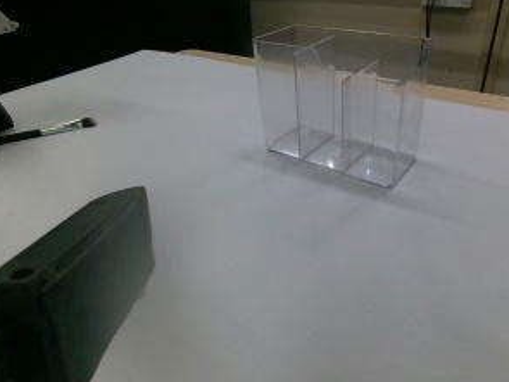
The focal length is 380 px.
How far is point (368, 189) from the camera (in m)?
0.292
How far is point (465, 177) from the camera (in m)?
0.299
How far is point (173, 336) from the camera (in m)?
0.193
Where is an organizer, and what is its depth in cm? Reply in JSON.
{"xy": [342, 76], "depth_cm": 26.4}
